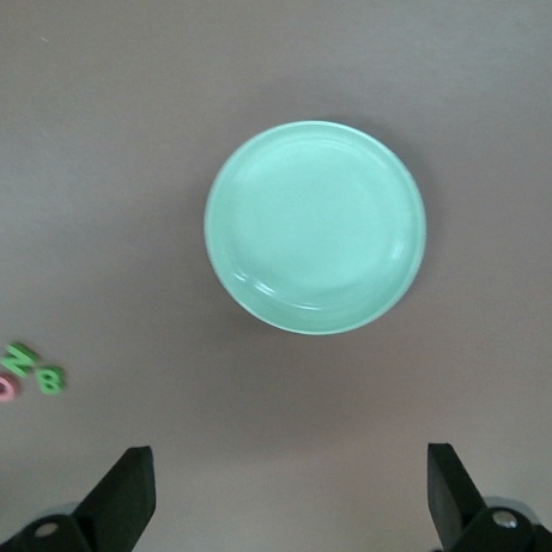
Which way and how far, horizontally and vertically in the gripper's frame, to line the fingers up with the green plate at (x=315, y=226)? right: 0.008 m / up: 0.082 m
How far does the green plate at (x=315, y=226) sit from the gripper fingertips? around 0.300 m
